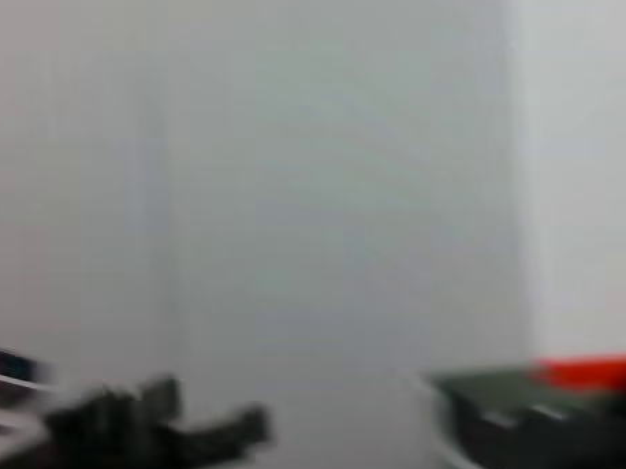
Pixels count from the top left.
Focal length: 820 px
Find the depth of the spot at pixel (405,140).
Answer: The estimated depth of the spot at pixel (405,140) from the camera is 34.6 inches.
How much distance separates the camera from the spot at pixel (572,201)?
Answer: Measured from the camera, the spot at pixel (572,201) is 31.6 inches away.
I'd like to know the distance between the spot at pixel (234,338) and the spot at pixel (466,89).
Answer: Between the spot at pixel (234,338) and the spot at pixel (466,89), the distance is 14.5 inches.
